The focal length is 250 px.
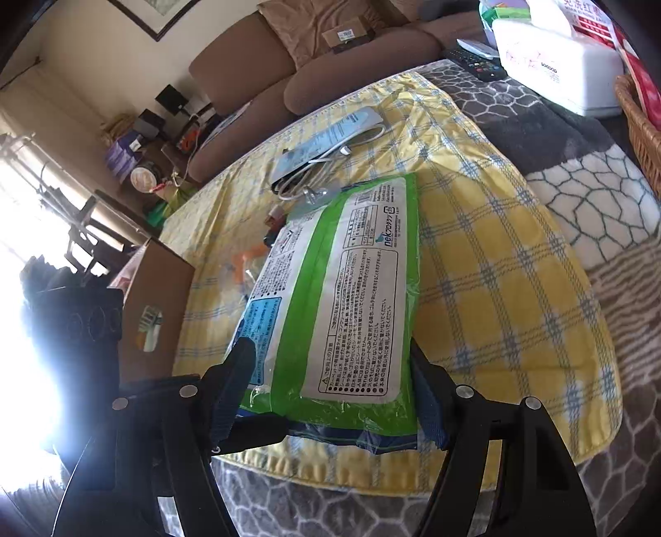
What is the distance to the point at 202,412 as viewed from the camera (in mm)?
70

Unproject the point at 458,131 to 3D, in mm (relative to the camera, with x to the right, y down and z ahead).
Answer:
(135, -144, 202)

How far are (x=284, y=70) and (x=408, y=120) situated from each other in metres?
1.29

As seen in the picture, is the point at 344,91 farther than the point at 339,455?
Yes

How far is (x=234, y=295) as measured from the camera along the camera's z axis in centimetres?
26.7

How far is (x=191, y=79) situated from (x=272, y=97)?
0.96 meters

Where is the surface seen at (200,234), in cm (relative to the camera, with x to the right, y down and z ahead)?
(-21.5, -6.9, 40.1)

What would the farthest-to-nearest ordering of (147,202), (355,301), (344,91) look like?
(147,202)
(344,91)
(355,301)

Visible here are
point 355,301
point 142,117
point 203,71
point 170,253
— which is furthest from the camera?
point 142,117

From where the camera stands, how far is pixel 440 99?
243 millimetres

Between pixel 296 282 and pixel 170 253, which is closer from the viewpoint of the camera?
pixel 296 282

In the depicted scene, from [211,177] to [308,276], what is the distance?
1.18 meters

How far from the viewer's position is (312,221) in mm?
195

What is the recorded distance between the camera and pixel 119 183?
141.8 cm

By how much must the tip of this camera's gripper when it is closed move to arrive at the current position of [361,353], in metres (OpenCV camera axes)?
(0.015, -0.002, -0.022)

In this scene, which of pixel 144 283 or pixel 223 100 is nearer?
pixel 144 283

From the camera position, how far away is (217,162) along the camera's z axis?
39.58 inches

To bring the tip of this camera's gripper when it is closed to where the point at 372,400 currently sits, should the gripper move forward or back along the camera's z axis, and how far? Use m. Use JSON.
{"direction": "back", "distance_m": 0.034}

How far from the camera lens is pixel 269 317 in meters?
0.15

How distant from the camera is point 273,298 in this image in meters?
0.16

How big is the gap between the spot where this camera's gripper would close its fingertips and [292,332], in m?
0.02

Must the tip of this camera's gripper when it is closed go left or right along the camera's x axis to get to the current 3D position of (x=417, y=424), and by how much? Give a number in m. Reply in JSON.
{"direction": "right", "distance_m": 0.036}

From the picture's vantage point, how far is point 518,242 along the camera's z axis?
5.10 inches

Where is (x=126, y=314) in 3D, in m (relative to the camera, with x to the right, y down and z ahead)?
(-0.234, 0.047, 0.231)

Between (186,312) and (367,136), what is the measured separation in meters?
0.32

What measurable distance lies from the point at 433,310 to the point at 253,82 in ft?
5.17
